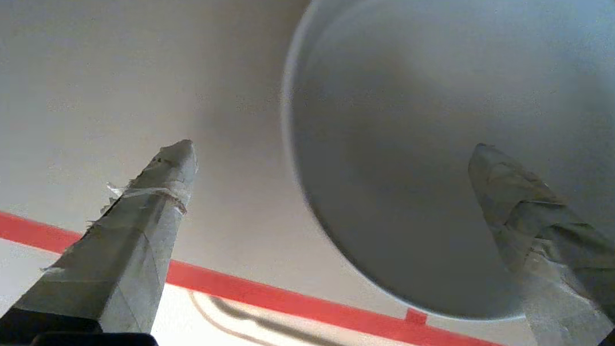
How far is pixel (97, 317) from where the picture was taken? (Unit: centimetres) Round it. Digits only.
6
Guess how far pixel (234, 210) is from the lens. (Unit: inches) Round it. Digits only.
6
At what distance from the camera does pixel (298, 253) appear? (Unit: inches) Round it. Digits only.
6
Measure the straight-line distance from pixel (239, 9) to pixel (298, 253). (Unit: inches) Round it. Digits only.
4
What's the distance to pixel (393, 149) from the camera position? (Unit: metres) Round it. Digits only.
0.15
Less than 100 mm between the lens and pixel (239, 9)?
no
